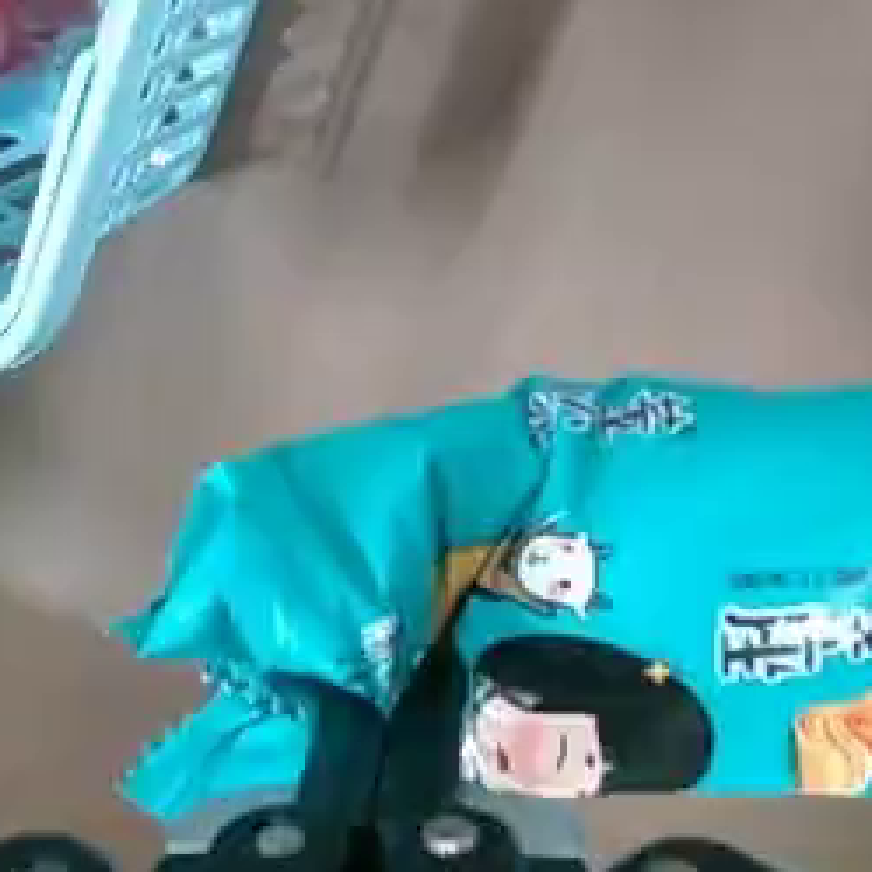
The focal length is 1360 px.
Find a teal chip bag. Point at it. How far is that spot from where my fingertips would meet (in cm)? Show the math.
Where the fingertips would meet: at (403, 719), depth ≈ 15.6 cm
Teal chip bag: at (614, 607), depth ≈ 15.1 cm
Ahead = object depth − fingertip depth = 15.1 − 15.6 = -0.5 cm
Right of the fingertips ≈ 2.4 cm
Down from the fingertips ≈ -1.4 cm
Straight-line distance = √(ahead² + right² + down²) = √((-0.5)² + 2.4² + (-1.4)²) = 2.8 cm
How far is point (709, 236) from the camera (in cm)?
56.7
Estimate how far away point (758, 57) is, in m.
0.54
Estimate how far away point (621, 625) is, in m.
0.15
